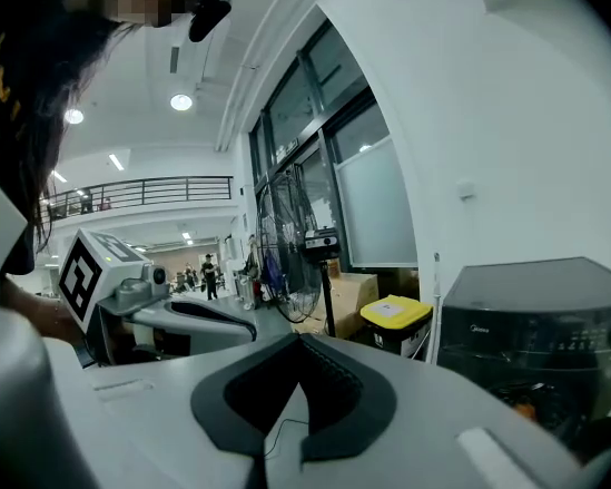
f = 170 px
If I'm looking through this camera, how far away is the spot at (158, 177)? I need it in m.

3.37 m.

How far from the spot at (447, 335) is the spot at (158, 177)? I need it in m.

5.56 m.

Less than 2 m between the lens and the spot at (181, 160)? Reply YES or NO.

NO.

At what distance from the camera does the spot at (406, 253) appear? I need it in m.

1.39 m.

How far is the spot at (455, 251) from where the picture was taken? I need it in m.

0.82 m.

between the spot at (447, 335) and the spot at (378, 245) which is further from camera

The spot at (378, 245).

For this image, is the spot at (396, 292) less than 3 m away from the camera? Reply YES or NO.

YES.

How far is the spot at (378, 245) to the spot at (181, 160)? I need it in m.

5.21 m.

